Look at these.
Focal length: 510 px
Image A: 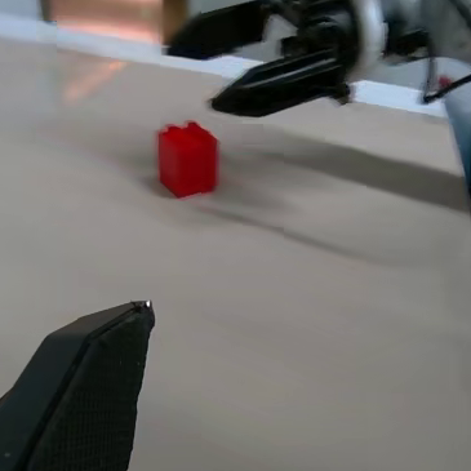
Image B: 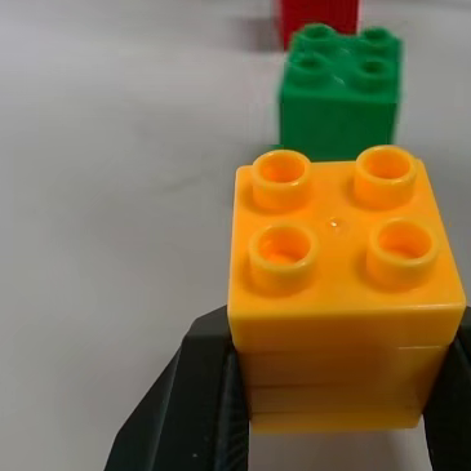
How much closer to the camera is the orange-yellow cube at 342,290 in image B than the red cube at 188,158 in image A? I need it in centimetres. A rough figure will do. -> 27 cm.
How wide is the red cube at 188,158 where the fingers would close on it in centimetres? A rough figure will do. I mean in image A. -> 4 cm.
